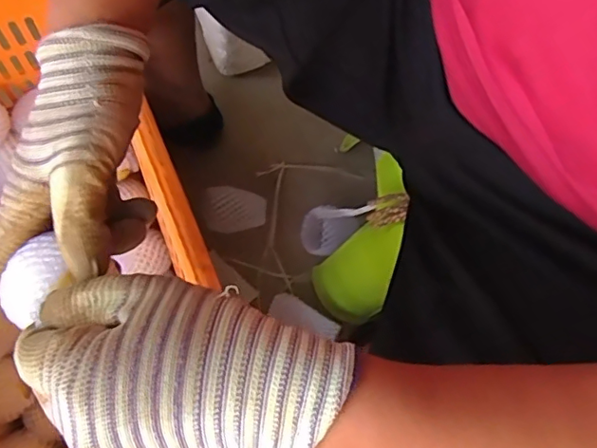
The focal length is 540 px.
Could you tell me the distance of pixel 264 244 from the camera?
70.5 cm

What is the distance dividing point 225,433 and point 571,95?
192 millimetres

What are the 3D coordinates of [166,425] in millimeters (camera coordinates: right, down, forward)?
(-51, 78, 207)

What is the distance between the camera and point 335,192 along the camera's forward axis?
74.0cm

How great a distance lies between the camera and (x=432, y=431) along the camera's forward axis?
0.22 meters

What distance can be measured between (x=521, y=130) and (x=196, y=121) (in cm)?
48.4

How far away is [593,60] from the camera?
210 millimetres

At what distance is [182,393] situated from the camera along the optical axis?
0.21 metres

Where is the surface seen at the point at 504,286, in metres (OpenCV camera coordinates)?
(0.123, 0.037, 0.346)

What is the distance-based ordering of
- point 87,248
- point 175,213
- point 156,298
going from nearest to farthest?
point 156,298
point 87,248
point 175,213

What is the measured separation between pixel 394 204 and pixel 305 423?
0.34m

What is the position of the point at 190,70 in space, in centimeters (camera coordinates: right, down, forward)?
(-12.9, -18.2, 62.8)

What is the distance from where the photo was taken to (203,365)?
0.690 feet

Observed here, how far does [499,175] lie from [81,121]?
0.25 m

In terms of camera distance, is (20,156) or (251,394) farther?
(20,156)

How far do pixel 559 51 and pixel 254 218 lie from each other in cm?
50.0

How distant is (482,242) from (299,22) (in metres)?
0.21

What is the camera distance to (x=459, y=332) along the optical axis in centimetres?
35.5

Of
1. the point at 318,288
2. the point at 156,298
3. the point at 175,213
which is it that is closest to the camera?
the point at 156,298

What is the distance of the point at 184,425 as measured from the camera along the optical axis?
210 mm

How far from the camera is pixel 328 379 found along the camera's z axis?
0.720ft

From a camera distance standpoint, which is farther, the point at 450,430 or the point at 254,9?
the point at 254,9

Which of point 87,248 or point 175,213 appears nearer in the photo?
point 87,248
